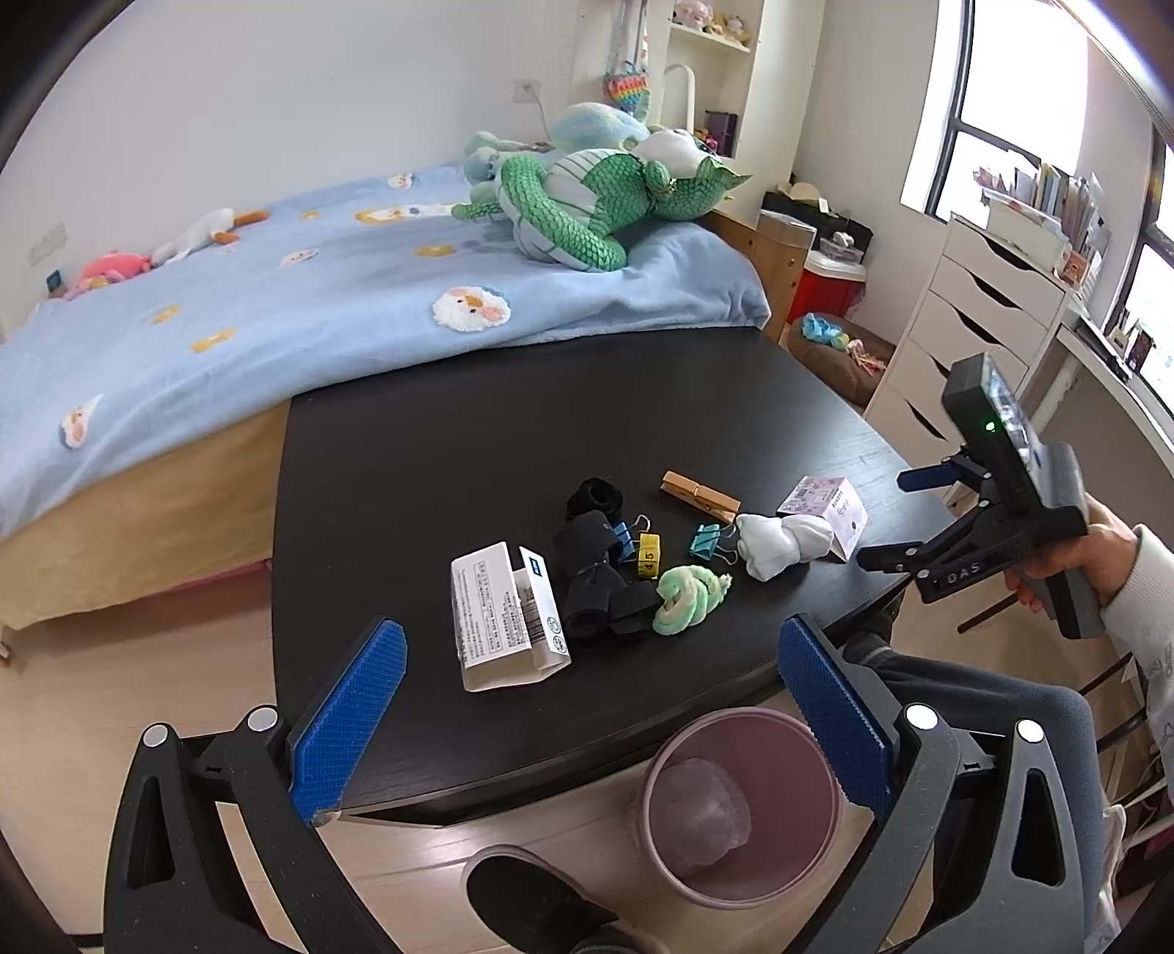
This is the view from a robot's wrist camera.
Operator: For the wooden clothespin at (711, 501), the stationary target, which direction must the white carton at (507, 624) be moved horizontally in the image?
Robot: right
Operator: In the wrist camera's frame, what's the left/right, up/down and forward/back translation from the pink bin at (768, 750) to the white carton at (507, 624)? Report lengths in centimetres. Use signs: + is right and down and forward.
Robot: -24.0, -22.5, -21.4
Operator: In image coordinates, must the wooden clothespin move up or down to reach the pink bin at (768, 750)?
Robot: down
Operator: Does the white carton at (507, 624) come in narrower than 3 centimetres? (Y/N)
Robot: N
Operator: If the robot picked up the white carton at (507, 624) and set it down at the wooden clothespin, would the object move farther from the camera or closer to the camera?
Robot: farther
